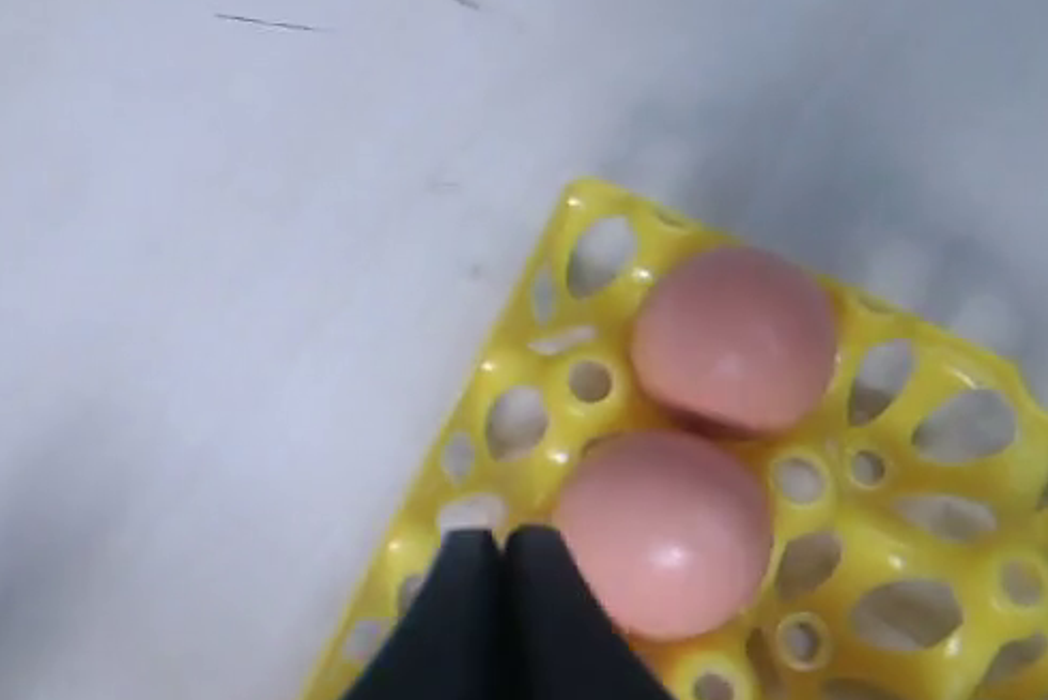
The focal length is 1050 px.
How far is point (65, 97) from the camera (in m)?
0.293
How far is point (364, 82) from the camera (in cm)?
29.6
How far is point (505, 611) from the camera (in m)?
0.099
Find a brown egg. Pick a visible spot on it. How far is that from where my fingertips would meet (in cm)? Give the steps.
Where the fingertips would meet: pixel (503, 609), depth ≈ 12.0 cm
Brown egg: pixel (736, 339), depth ≈ 20.4 cm
Forward = object depth - fingertip depth = 20.4 - 12.0 = 8.4 cm
Right of the fingertips ≈ 4.7 cm
Down from the fingertips ≈ -3.0 cm
Straight-line distance = √(forward² + right² + down²) = √(8.4² + 4.7² + (-3.0)²) = 10.1 cm
